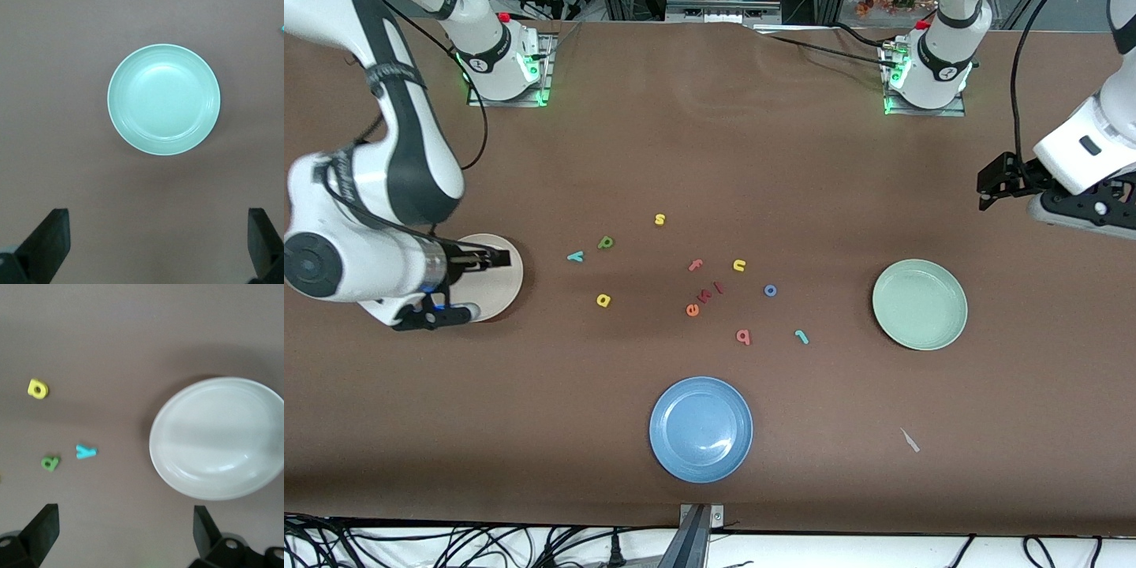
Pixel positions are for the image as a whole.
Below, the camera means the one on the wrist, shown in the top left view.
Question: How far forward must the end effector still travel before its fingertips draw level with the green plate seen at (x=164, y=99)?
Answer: roughly 390 millimeters

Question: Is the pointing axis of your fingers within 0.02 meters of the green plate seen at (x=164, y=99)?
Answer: no

